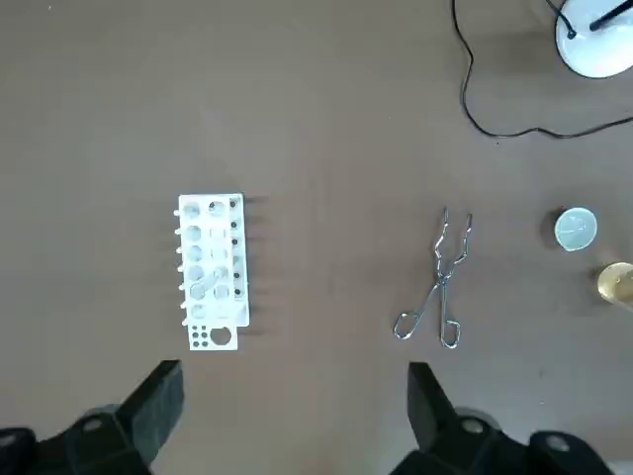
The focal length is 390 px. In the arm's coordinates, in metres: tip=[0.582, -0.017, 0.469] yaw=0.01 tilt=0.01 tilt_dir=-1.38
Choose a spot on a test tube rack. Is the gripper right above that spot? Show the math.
Test tube rack: at (211, 271)
Spot straight below the gripper: (317, 235)
Offset right in the picture ≈ -0.148 m
Offset up in the picture ≈ -0.041 m
Picture right, in the arm's axes = (cos(yaw), sin(yaw)) = (cos(0.01), sin(0.01)) = (1.000, 0.010)
Picture up, in the arm's axes = (-sin(yaw), cos(yaw)) = (-0.010, 1.000)
Move = offset right × picture right + offset up × picture up = -0.148 × (1.000, 0.010) + (-0.041) × (-0.010, 1.000) = (-0.148, -0.042) m
Target = tip + move = (0.582, -0.017) + (-0.148, -0.042) = (0.434, -0.059) m
Length of the move = √((-0.148)² + (-0.042)²) = 0.154 m
Lined up (within 0.02 m)? 0.154 ≥ 0.02, so no
